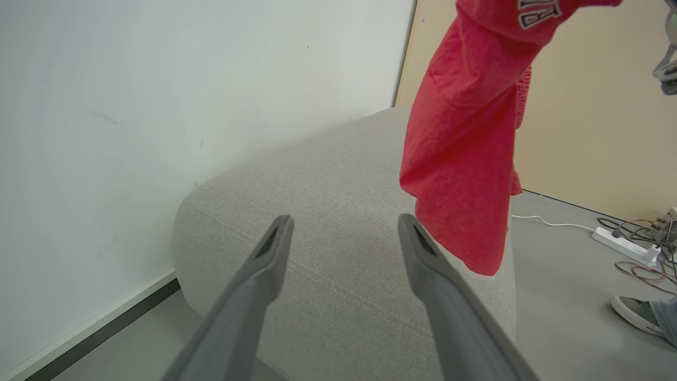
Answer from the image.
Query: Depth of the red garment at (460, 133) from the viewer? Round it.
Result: Around 20 centimeters.
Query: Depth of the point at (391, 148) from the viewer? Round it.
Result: Around 61 centimeters.
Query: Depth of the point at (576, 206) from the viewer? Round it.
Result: Around 128 centimeters.
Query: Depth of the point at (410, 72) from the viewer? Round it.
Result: Around 139 centimeters.
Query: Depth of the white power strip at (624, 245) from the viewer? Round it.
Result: Around 99 centimeters.
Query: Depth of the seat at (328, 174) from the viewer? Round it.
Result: Around 48 centimeters.
